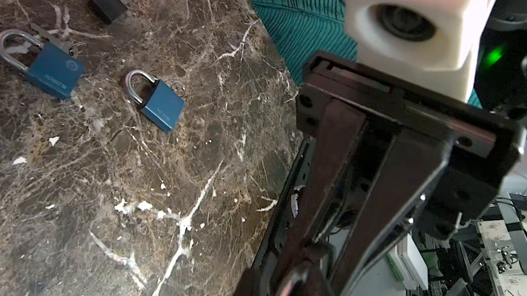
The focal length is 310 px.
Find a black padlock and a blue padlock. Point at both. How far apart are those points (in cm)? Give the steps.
Black padlock: pixel (106, 3), depth ≈ 33.9 cm
Blue padlock: pixel (56, 70), depth ≈ 27.2 cm
Difference across the image ≈ 7.4 cm
Depth difference = 33.9 - 27.2 = 6.7 cm
Total distance = √(difference across the image² + depth difference²) = √(7.4² + 6.7²) = 10.0 cm
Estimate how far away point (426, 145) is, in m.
0.126
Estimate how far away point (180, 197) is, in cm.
35.1
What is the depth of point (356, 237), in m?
0.118
